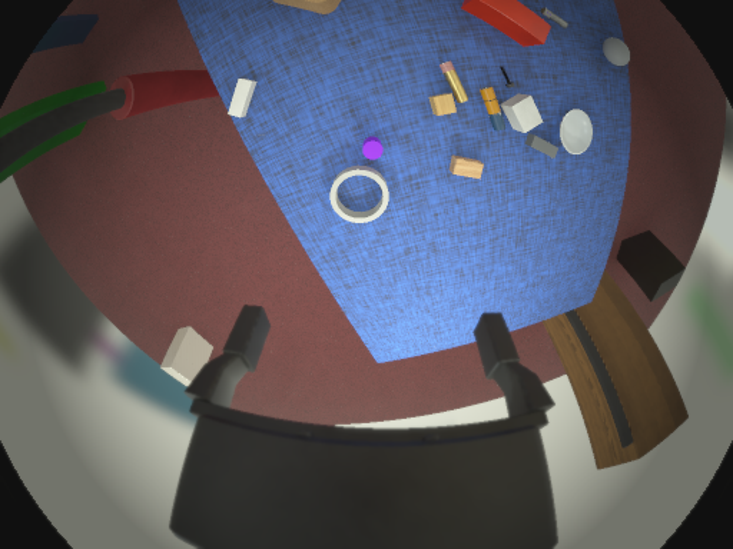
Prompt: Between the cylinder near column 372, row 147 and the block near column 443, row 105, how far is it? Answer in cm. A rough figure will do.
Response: roughly 12 cm

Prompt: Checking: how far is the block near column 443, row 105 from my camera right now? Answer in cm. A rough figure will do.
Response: roughly 28 cm

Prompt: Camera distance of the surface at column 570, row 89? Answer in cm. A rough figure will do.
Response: roughly 24 cm

